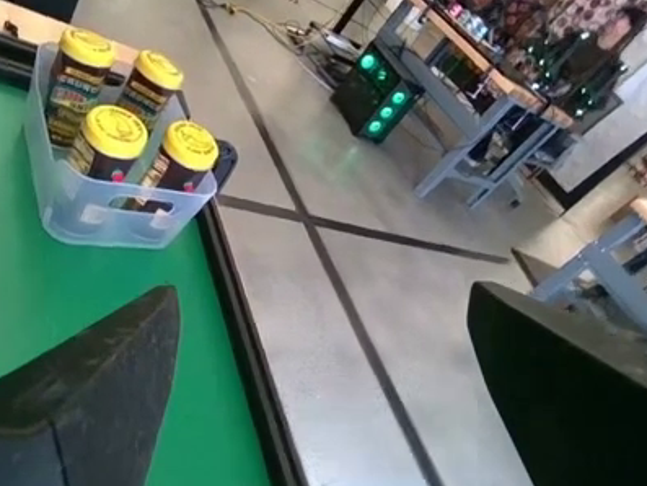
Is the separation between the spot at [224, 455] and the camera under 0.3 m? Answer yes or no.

no

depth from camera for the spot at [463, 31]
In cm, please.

Around 317.6 cm.

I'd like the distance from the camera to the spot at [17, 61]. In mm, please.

It's about 539 mm away.

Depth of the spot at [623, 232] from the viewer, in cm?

I'd say 265.0 cm.

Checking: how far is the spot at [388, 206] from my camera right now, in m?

I'd say 2.965 m.

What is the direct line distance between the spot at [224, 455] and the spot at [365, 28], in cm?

Roughly 484.0 cm in a straight line.

